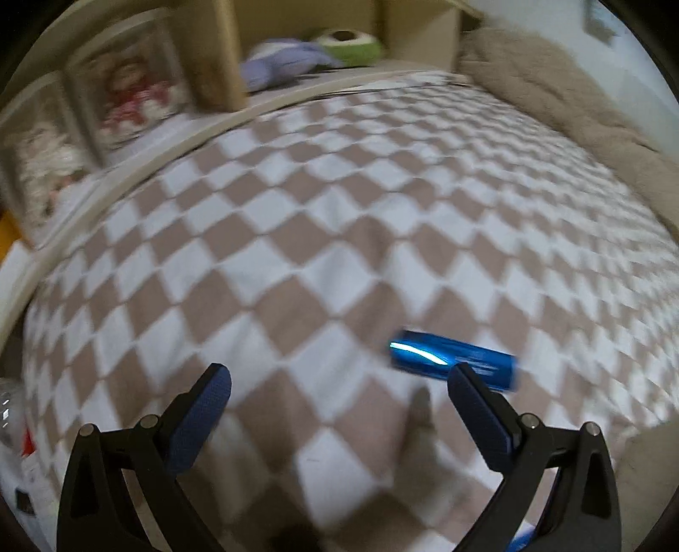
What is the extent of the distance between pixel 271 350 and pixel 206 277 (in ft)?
0.219

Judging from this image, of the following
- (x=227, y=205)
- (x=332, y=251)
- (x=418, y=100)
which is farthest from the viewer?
(x=418, y=100)

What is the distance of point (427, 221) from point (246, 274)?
0.449ft

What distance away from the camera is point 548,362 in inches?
5.14

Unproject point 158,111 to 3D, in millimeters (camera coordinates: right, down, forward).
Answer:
(-253, -257, 238)

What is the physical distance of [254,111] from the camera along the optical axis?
10.92 inches

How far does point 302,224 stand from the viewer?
17.7cm

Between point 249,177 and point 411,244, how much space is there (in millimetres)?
151

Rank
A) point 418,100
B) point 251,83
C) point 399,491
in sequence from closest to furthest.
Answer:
point 399,491
point 251,83
point 418,100

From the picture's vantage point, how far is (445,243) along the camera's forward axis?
0.177 m

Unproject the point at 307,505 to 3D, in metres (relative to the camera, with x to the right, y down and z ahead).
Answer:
(-0.014, 0.098, 0.089)

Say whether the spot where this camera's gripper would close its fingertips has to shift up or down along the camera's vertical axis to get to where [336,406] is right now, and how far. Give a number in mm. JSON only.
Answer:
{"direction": "down", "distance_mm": 21}

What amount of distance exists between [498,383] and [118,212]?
0.352m

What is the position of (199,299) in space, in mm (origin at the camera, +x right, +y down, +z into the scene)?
(-83, 5, 143)

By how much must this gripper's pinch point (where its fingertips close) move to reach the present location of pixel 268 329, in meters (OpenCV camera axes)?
(-0.036, -0.014, 0.004)

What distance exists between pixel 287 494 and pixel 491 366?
12.5 centimetres

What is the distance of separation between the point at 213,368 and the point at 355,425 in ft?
0.228

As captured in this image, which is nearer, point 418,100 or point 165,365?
point 165,365

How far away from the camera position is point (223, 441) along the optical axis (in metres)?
0.103

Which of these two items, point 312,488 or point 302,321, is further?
point 302,321

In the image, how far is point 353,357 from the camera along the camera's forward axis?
0.130m

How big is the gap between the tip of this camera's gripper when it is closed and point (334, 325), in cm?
1.9

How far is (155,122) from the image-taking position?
24.5cm

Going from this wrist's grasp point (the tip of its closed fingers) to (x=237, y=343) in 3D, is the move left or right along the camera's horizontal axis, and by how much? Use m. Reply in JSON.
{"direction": "left", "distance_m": 0.052}

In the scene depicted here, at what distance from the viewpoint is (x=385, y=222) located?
0.181m

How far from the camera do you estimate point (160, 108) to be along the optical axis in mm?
236

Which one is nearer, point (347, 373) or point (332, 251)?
point (347, 373)
